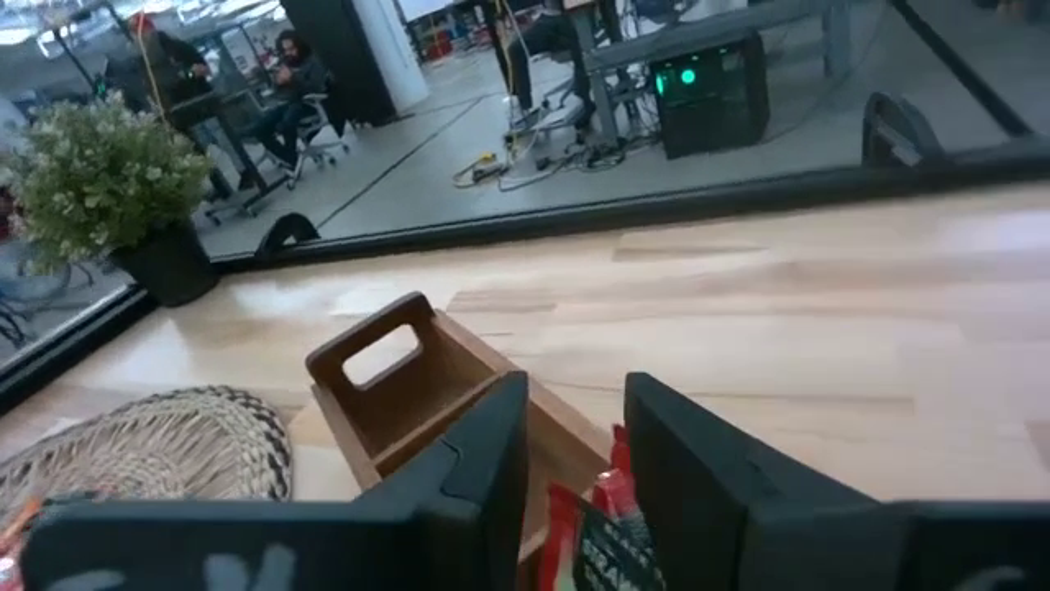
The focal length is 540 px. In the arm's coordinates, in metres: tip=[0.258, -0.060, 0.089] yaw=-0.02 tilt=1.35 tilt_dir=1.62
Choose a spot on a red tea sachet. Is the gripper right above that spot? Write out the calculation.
Red tea sachet: at (611, 513)
Going straight down, the gripper lands at: (620, 524)
Offset right in the image ≈ -0.002 m
Offset up in the image ≈ 0.005 m
Image right, in the arm's axes = (cos(yaw), sin(yaw)) = (cos(-0.02), sin(-0.02)) = (1.000, -0.020)
Image up, in the arm's axes = (-sin(yaw), cos(yaw)) = (0.020, 1.000)
Move = offset right × image right + offset up × image up = -0.002 × (1.000, -0.020) + 0.005 × (0.020, 1.000) = (-0.002, 0.005) m
Goal = tip + move = (0.258, -0.060) + (-0.002, 0.005) = (0.256, -0.055) m
Distance to move = √((-0.002)² + 0.005²) = 0.005 m
Lined up (within 0.02 m)? 0.005 < 0.02, so yes
